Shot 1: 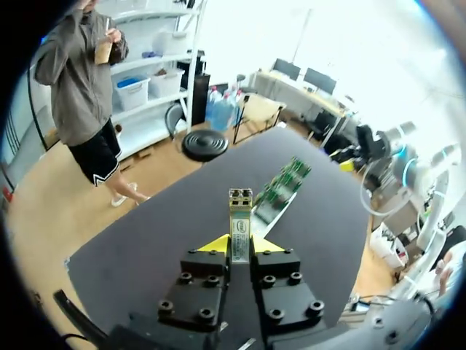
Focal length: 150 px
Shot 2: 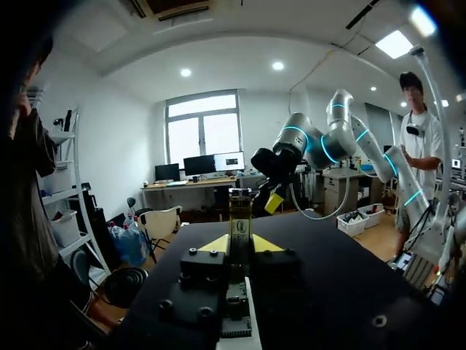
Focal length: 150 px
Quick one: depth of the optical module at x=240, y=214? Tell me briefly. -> Close to 11.3 cm.
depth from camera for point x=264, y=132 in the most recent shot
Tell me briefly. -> Its depth is about 303.2 cm.
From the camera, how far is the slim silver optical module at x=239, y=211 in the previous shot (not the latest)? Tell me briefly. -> About 10.9 cm.
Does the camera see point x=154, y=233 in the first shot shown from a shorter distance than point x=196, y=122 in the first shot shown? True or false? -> True.
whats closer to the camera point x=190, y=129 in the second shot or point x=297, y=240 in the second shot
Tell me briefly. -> It's point x=297, y=240 in the second shot.
